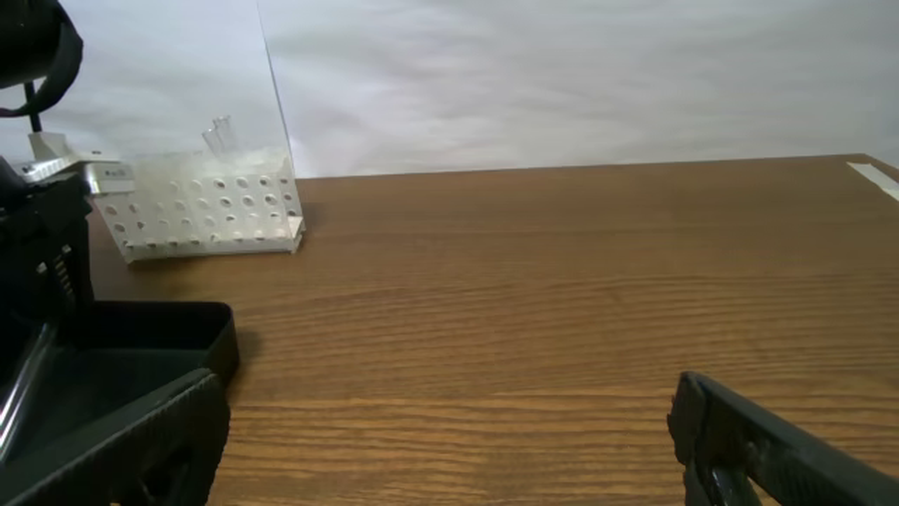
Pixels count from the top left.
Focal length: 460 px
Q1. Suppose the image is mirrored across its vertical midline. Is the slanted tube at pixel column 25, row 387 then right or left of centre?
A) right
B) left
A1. A

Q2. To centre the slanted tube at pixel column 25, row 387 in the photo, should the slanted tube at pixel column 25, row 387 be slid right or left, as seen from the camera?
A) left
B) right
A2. B

